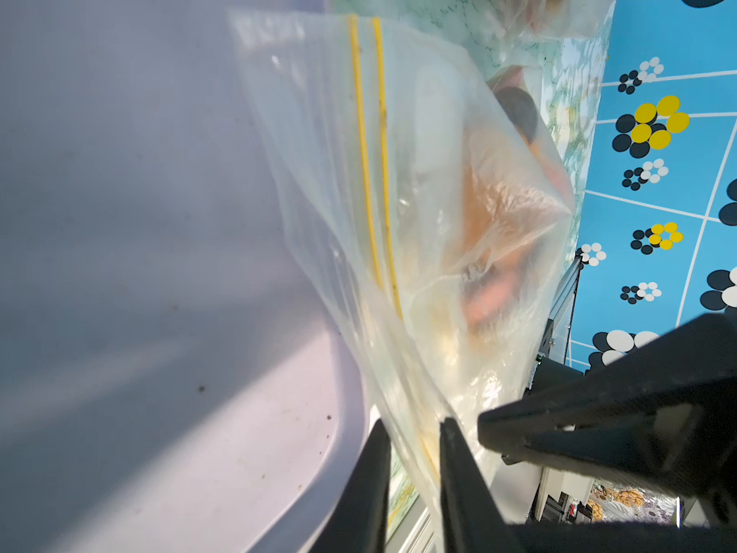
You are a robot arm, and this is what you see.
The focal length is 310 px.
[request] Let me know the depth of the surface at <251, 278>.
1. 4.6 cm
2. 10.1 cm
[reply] 2. 10.1 cm
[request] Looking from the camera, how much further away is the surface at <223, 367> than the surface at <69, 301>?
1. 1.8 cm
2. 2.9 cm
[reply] 2. 2.9 cm
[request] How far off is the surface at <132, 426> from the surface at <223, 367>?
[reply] 2.3 cm.
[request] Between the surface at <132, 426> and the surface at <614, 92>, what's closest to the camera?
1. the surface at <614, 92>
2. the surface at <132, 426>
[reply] 2. the surface at <132, 426>
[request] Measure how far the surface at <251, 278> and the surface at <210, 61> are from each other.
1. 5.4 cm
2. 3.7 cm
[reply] 1. 5.4 cm
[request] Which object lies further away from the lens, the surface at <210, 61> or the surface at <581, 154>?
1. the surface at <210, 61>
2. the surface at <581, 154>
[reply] 2. the surface at <581, 154>
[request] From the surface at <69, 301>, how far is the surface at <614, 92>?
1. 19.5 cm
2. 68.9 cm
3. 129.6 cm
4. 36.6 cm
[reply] 2. 68.9 cm
